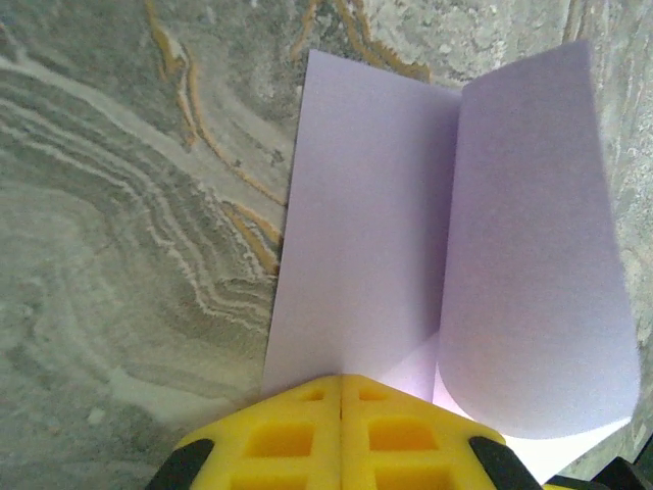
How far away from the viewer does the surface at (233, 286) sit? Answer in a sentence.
By my estimate, the surface at (233, 286) is 0.069 m from the camera.
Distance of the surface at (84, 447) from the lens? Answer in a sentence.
From where the picture was taken, the surface at (84, 447) is about 0.064 m away.
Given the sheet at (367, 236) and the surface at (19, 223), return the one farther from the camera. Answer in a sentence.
As for the sheet at (367, 236) and the surface at (19, 223), the farther away is the sheet at (367, 236).
